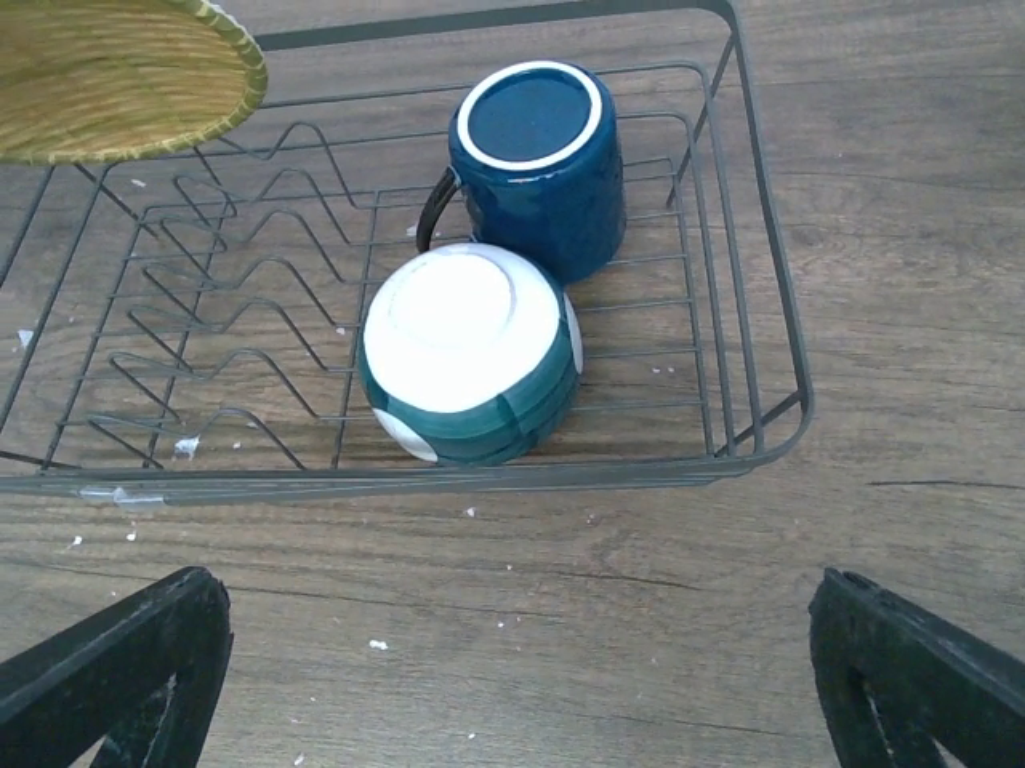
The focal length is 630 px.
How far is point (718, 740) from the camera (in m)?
0.270
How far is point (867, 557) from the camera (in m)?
0.293
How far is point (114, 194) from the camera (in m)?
0.472
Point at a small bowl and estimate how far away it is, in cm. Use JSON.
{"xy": [468, 352], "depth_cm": 27.3}
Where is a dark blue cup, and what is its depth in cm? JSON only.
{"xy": [535, 162], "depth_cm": 28.8}
